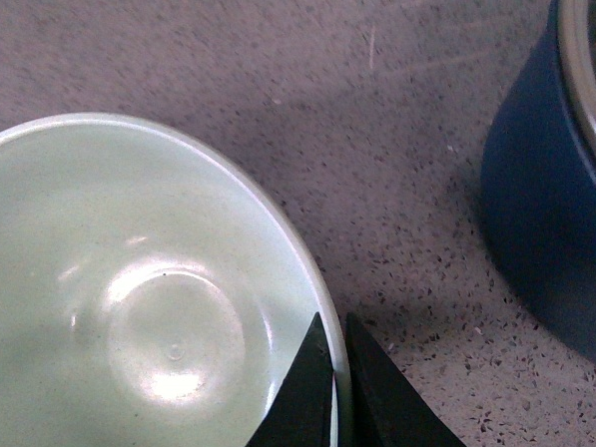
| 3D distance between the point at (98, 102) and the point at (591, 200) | 21.7 centimeters |
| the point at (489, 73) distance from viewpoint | 18.0 centimeters |
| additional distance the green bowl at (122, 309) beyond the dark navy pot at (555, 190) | 4.5 centimeters |
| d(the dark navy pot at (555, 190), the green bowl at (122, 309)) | 14.3 centimeters |
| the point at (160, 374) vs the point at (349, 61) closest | The point at (160, 374) |
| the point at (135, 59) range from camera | 21.3 centimeters |
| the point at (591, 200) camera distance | 8.6 centimeters |
